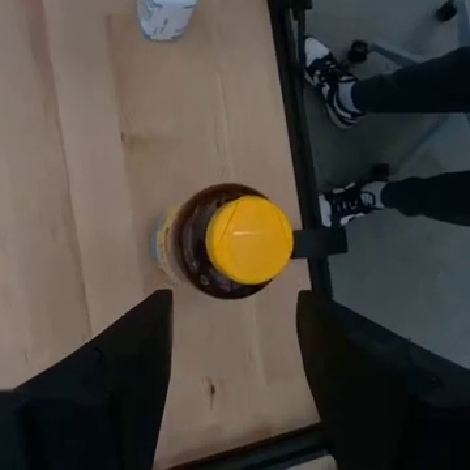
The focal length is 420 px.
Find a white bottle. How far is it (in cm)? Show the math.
Location: (159, 30)
Endpoints: (139, 20), (188, 20)
Span in the image = 188 − 139 = 49 px
True span ≈ 4.0 cm
Distance = focal length × true span / span in the image = 420 × 4.0 / 49 = 34.3 cm
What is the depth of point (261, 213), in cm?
23.0
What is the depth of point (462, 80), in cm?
89.7
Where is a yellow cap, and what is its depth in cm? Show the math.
Location: (248, 242)
Endpoints: (219, 209), (280, 271)
Span in the image = √((280 − 219)² + (271 − 209)²) = 87 px
True span ≈ 4.8 cm
Distance = focal length × true span / span in the image = 420 × 4.8 / 87 = 23.2 cm
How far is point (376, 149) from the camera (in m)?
1.336
